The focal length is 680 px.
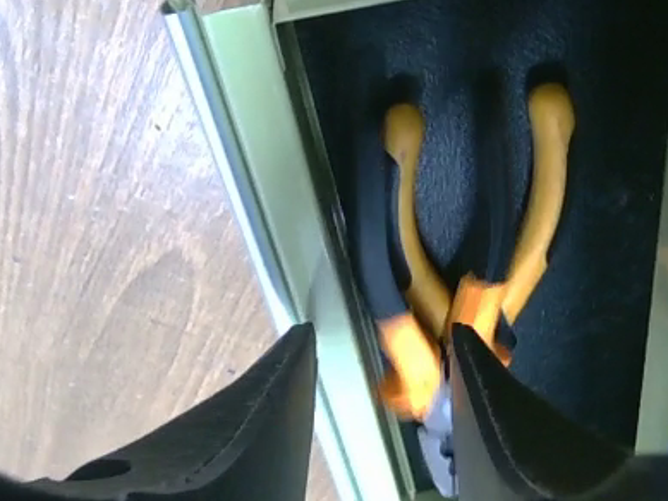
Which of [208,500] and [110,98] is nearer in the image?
[208,500]

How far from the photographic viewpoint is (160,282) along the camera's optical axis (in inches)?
9.53

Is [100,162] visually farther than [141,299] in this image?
No

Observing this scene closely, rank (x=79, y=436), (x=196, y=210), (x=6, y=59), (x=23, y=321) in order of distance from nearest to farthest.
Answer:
(x=6, y=59) → (x=196, y=210) → (x=23, y=321) → (x=79, y=436)

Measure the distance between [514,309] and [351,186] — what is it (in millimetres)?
65

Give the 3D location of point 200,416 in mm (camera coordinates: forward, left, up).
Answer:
(97, 19, -23)

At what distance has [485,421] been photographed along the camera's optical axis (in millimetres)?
89

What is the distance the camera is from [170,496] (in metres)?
0.061

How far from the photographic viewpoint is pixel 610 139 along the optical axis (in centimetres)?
20.1

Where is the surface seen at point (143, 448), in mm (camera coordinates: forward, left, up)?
(86, 23, -24)

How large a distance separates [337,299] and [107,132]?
0.098 m

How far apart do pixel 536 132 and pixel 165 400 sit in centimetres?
17.9

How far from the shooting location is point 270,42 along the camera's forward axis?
0.120 meters

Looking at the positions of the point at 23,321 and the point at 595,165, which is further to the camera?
the point at 23,321

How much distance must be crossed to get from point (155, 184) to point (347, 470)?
10.7cm

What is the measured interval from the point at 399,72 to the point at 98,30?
0.083m

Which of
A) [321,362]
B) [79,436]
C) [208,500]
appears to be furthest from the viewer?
[79,436]

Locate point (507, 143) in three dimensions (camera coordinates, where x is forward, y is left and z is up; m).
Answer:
(0.194, -0.051, 0.032)

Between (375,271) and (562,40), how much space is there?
8.3cm

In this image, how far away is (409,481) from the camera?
29.1 centimetres

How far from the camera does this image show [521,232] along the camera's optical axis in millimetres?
202

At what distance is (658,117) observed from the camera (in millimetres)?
198

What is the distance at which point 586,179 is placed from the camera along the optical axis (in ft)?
0.683
